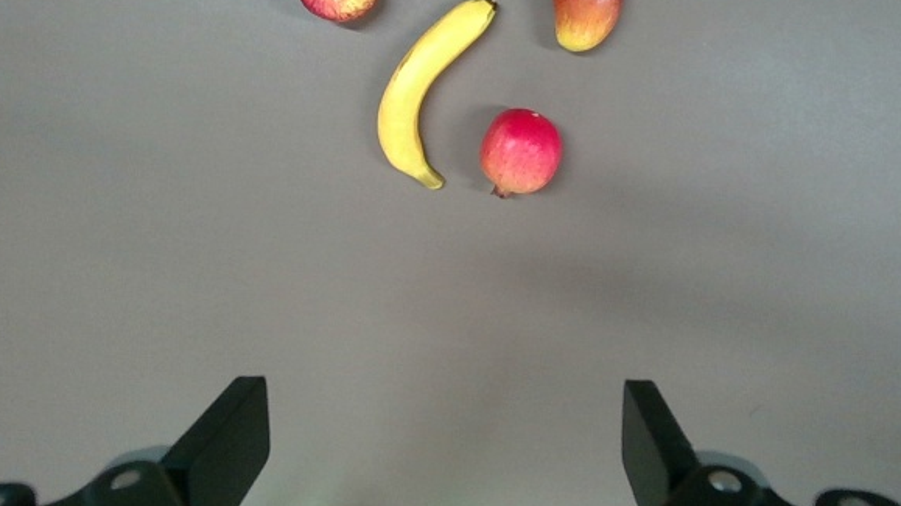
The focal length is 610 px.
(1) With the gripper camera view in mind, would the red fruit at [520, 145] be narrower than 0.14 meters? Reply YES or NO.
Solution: YES.
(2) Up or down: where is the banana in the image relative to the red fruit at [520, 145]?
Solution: up
